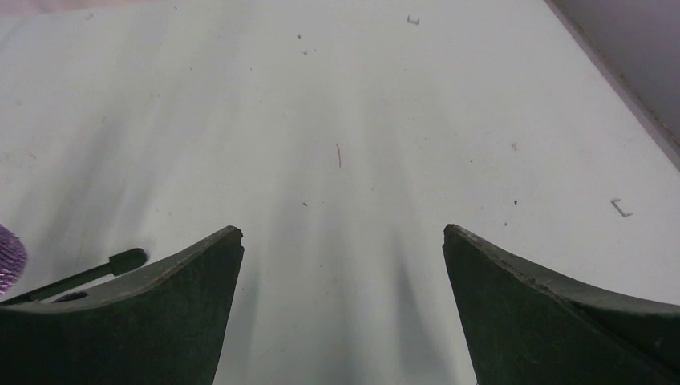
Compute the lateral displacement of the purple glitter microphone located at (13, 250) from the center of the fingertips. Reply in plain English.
The left/right displacement of the purple glitter microphone located at (13, 250) relative to the tool tip is 15.9 centimeters to the left.
